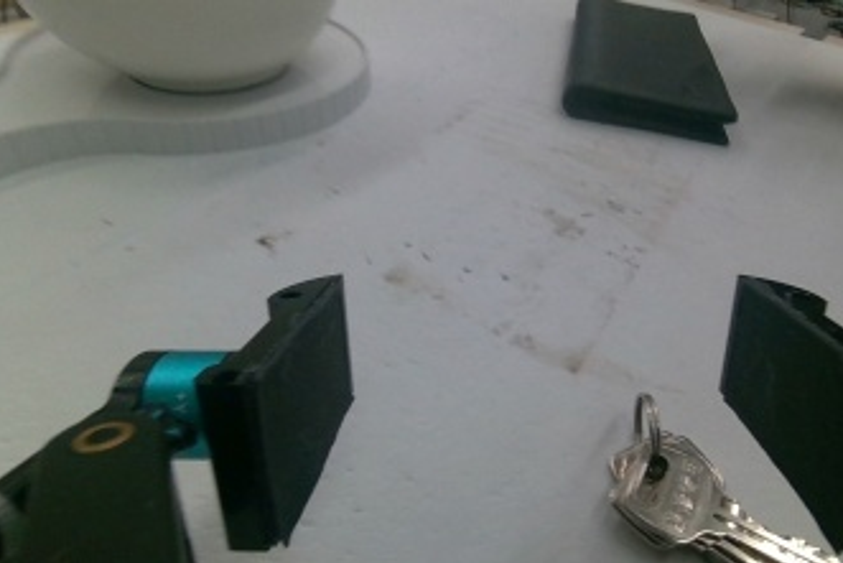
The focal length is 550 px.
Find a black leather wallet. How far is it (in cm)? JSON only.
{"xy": [645, 82], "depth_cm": 30.5}
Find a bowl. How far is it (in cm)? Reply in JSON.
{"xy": [189, 44], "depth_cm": 21.8}
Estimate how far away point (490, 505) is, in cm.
13.8
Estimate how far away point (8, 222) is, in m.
0.193
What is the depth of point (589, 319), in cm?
19.0
